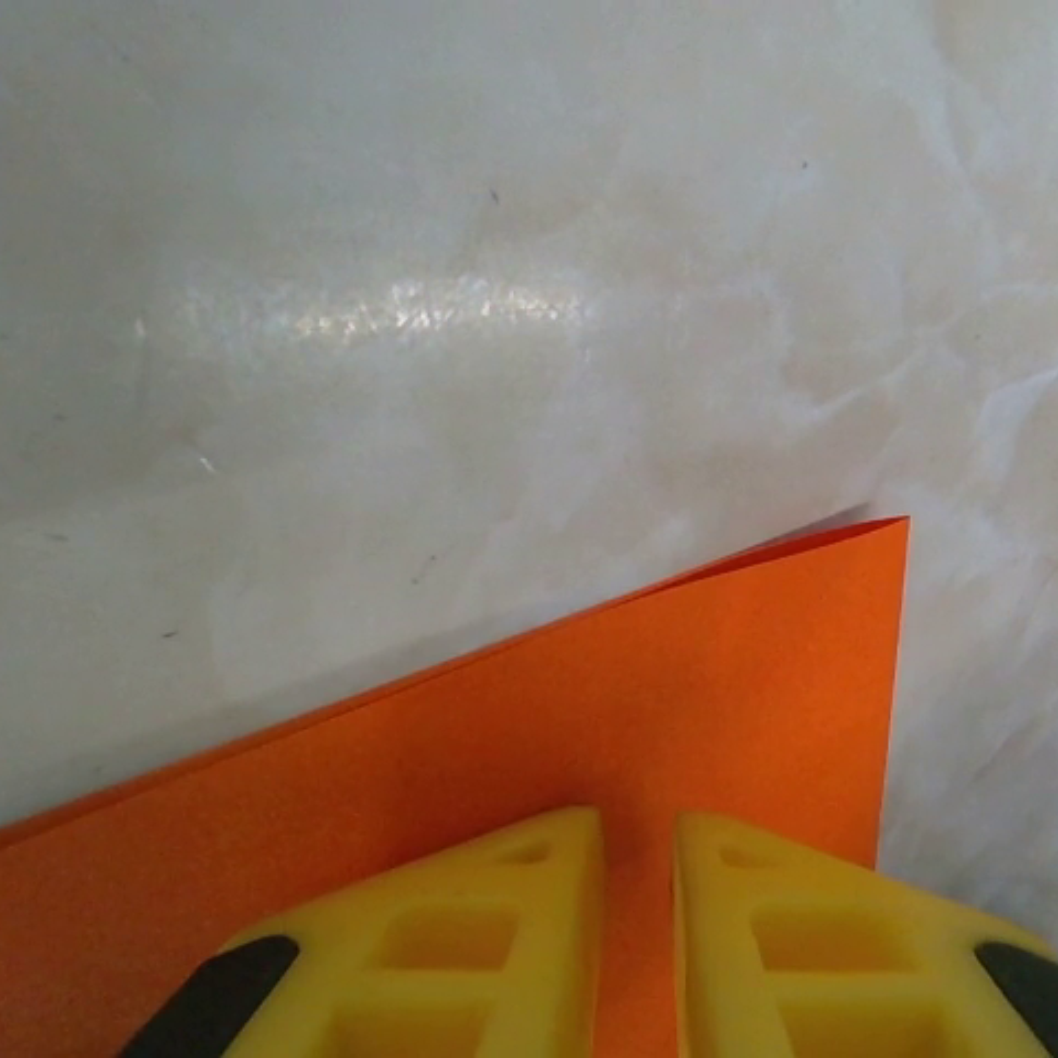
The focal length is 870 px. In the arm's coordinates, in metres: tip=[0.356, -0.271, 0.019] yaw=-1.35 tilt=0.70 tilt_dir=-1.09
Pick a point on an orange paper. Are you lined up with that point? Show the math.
Orange paper: at (726, 688)
Where the gripper would land if it went straight down: (623, 844)
Offset right in the picture ≈ 0.015 m
Offset up in the picture ≈ 0.015 m
Picture right, in the arm's axes = (cos(yaw), sin(yaw)) = (cos(-1.35), sin(-1.35)) = (0.219, -0.976)
Picture up, in the arm's axes = (-sin(yaw), cos(yaw)) = (0.976, 0.219)
Move = offset right × picture right + offset up × picture up = 0.015 × (0.219, -0.976) + 0.015 × (0.976, 0.219) = (0.018, -0.011) m
Goal = tip + move = (0.356, -0.271) + (0.018, -0.011) = (0.374, -0.282) m
Distance to move = √(0.018² + (-0.011)²) = 0.021 m
Lined up (within 0.02 m)? 0.021 ≥ 0.02, so no
